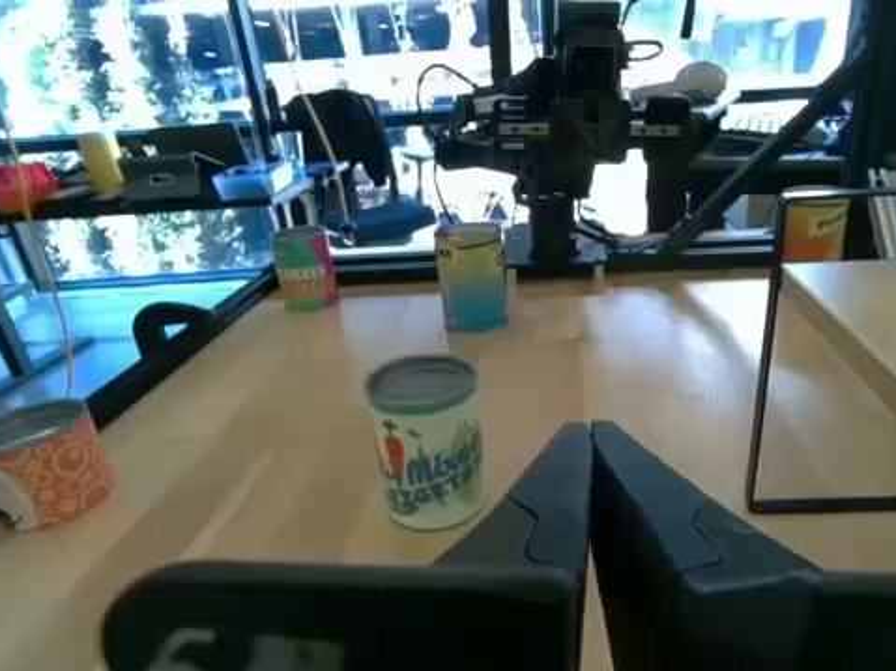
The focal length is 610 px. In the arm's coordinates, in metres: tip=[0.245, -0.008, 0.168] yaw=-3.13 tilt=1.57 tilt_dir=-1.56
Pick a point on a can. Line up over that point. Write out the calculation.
Can: pixel (421, 389)
Going straight down, the gripper lands: below the picture
Gap right in the picture ~ -0.075 m
Gap up in the picture ~ 0.216 m
Picture right, in the arm's axes = (cos(yaw), sin(yaw)) = (cos(-3.13), sin(-3.13)) = (-1.000, -0.012)
Picture up, in the arm's axes = (-sin(yaw), cos(yaw)) = (0.012, -1.000)
Move = gap right * picture right + gap up * picture up = -0.075 * (-1.000, -0.012) + 0.216 * (0.012, -1.000) = (0.078, -0.215) m
Goal = tip + move = (0.245, -0.008) + (0.078, -0.215) = (0.323, -0.223) m
Length of the move = sqrt(0.078**2 + (-0.215)**2) = 0.229 m
Lined up already (within 0.02 m)? 0.229 >= 0.02, so no
